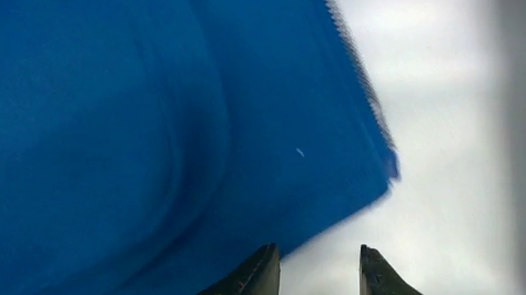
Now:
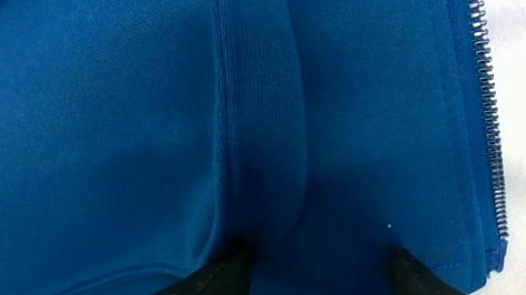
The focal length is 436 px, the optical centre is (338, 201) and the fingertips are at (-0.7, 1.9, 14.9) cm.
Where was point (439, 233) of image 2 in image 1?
[342, 151]
